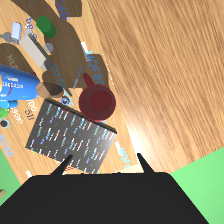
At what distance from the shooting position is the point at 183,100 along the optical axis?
29.8 cm

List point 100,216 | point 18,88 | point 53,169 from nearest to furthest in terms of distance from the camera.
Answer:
1. point 100,216
2. point 18,88
3. point 53,169

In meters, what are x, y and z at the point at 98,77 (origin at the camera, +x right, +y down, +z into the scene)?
(-0.038, -0.099, 0.277)

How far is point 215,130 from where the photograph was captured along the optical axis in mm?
318

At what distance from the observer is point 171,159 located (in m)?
0.33

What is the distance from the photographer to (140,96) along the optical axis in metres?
0.29

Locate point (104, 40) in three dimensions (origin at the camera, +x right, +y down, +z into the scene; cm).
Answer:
(-2.0, -19.4, 26.4)

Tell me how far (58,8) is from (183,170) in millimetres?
1667

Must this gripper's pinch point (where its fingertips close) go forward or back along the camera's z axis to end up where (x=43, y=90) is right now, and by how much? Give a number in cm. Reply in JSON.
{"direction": "forward", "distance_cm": 7.0}

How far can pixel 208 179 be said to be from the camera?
1198mm

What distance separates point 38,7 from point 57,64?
140mm

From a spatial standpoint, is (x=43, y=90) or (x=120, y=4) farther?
(x=120, y=4)

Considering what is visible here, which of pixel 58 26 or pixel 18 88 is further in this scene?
pixel 58 26

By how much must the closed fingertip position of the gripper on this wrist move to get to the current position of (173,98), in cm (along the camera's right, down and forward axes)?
(20.0, -10.8, 14.5)

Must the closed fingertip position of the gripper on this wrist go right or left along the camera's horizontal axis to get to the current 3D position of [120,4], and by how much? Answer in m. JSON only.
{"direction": "right", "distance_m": 0.034}

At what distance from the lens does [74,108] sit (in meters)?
0.29

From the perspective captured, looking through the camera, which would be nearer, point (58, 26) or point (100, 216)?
point (100, 216)

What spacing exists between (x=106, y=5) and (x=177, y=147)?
46.3cm

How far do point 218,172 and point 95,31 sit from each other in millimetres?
1896

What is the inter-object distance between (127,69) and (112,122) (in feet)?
0.53

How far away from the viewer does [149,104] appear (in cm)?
29.5

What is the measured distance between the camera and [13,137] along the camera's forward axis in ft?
0.96

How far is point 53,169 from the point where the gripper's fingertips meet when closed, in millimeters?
271

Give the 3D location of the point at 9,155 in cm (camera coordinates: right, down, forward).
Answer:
(-32.0, 13.6, 30.2)

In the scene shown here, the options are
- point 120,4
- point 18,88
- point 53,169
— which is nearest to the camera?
point 18,88

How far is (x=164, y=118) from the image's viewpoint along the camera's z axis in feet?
1.00

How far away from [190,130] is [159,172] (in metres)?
0.31
